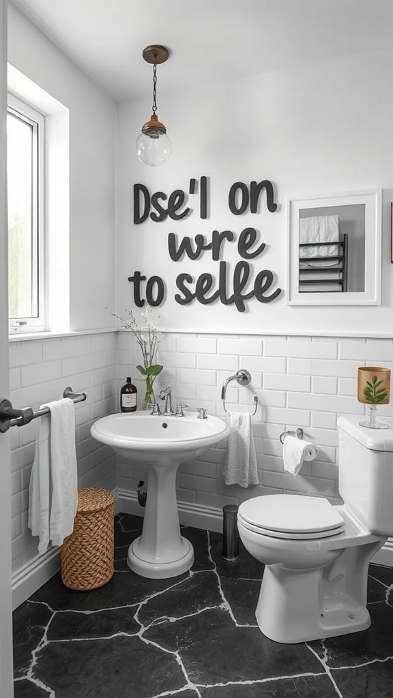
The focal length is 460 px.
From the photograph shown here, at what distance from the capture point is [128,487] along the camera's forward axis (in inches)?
114

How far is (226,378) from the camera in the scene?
8.55 ft

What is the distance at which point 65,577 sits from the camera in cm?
211

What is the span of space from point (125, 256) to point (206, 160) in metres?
0.74

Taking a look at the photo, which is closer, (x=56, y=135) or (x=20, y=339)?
(x=20, y=339)

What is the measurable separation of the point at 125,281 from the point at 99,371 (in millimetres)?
578

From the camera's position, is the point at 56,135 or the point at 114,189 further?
the point at 114,189

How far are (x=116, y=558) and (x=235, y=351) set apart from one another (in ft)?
4.16

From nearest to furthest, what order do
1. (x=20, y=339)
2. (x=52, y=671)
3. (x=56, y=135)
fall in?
(x=52, y=671)
(x=20, y=339)
(x=56, y=135)

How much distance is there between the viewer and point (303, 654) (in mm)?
1734

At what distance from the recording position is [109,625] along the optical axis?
6.11ft

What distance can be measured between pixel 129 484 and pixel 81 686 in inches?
53.8

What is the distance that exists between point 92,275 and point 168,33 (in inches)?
48.5

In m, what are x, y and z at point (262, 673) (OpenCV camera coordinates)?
(0.23, 1.16, 1.63)

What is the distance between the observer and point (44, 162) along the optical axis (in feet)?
7.79

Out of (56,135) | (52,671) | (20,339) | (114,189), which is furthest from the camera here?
(114,189)

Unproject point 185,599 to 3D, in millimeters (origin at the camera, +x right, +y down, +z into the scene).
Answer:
(-47, 1122, 2051)

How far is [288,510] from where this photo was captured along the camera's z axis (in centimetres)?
189

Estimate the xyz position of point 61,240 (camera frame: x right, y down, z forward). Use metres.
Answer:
(-0.70, -0.56, 2.37)

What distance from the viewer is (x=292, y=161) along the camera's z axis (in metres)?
2.41

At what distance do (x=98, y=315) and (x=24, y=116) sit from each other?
1.07m

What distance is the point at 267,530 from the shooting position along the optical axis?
5.74ft

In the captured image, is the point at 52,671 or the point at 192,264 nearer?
the point at 52,671
